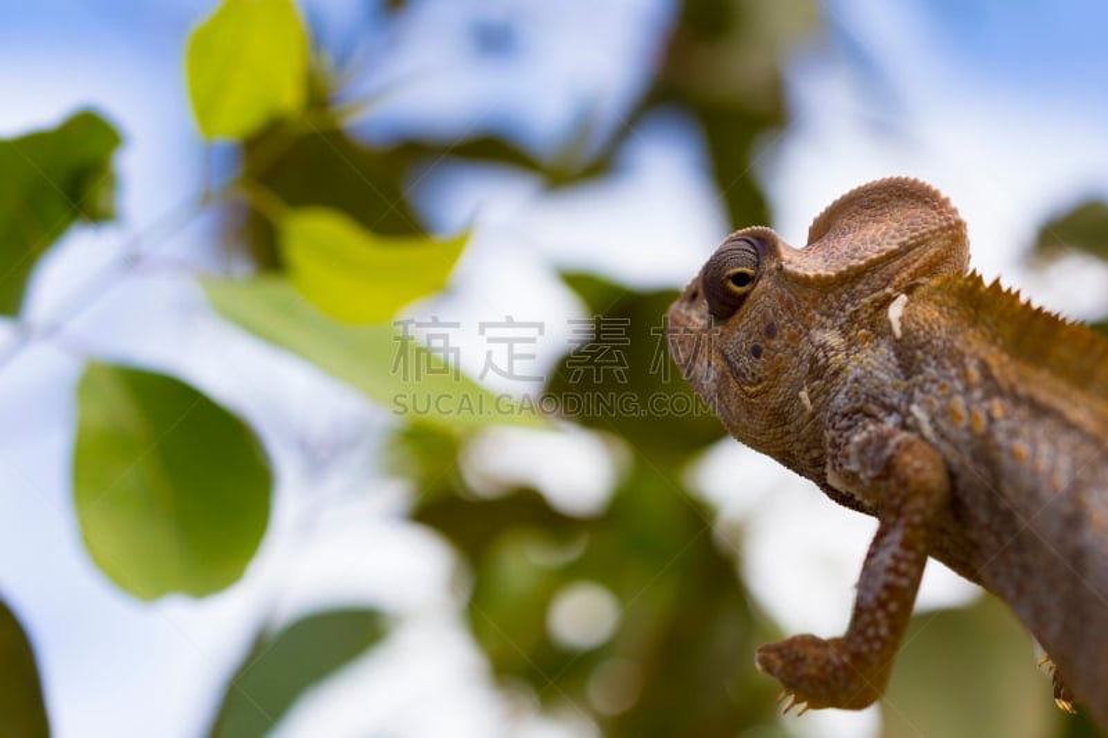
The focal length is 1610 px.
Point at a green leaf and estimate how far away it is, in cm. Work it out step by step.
Position in the image: (367, 357)
Opposite edges: (204, 283), (544, 427)
Size in the image = √((544 − 204)² + (427 − 283)²) = 369 px
Actual size ≈ 5.0 cm
Distance = focal length × actual size ÷ size in the image = 1610 × 5.0 ÷ 369 = 21.8 cm
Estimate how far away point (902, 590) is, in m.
0.138
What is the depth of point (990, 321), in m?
0.149
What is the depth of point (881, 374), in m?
0.150
